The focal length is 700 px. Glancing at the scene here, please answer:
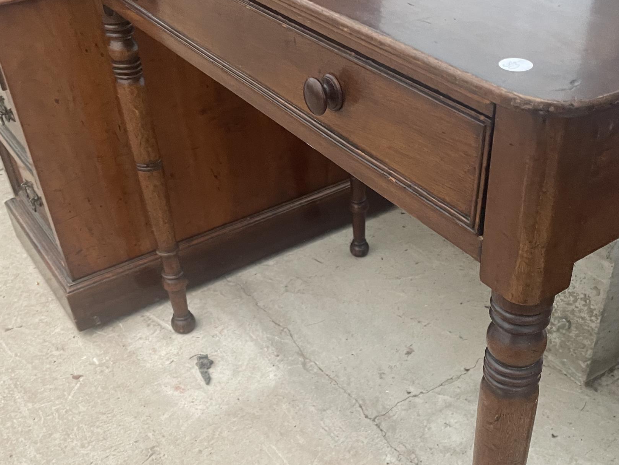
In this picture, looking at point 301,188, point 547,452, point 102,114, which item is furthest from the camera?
point 301,188

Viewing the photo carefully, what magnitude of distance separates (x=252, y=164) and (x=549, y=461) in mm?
965

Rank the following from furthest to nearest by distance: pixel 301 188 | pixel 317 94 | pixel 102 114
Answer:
pixel 301 188 → pixel 102 114 → pixel 317 94

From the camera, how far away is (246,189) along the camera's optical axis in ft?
5.80

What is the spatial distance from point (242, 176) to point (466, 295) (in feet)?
2.03

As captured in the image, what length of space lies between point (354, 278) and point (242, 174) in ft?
1.24

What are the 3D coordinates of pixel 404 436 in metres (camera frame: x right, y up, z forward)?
(0.18, -0.39, 1.32)

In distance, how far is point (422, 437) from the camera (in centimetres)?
131

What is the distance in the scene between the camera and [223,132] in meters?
1.66

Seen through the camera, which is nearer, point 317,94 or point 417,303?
point 317,94

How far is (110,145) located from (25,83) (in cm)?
21

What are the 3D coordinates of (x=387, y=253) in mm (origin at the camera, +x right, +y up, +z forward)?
(209, -56, 1856)

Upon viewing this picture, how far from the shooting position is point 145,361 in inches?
61.8

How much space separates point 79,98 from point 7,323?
60 cm

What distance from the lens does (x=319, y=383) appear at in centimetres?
146

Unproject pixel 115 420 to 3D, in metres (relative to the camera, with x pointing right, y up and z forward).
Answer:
(-0.39, -0.38, 1.42)

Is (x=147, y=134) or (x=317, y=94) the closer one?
(x=317, y=94)

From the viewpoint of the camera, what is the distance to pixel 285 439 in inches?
52.7

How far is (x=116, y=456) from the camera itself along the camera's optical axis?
1.34 m

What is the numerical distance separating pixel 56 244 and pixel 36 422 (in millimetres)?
435

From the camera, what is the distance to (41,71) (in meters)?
1.41

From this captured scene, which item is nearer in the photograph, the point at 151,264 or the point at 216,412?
the point at 216,412

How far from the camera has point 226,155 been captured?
1.69 meters
